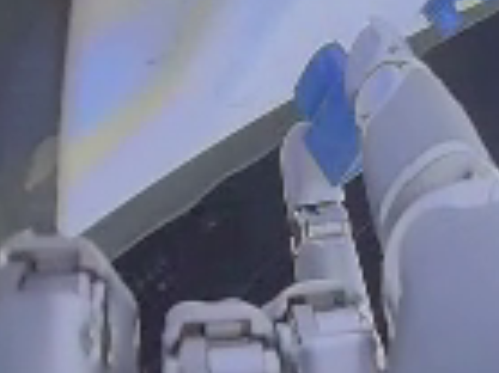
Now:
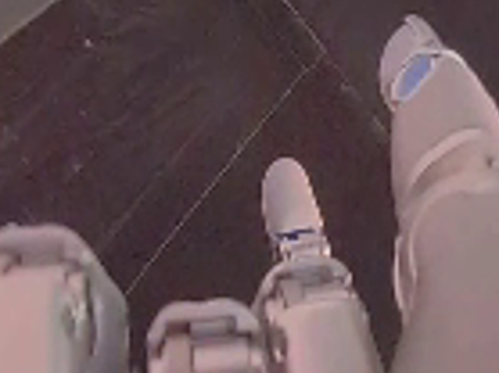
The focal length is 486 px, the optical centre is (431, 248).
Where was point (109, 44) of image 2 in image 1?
hidden
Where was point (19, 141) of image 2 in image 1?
hidden
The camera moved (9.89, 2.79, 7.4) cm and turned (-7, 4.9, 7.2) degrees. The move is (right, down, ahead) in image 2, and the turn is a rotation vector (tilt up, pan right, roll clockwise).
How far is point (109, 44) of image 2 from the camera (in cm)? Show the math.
Match in image 1: hidden, so can't triangulate
Depth by eye ≈ 65.9 cm
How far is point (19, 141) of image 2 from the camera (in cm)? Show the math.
Match in image 1: hidden, so can't triangulate
Depth by eye ≈ 55.6 cm
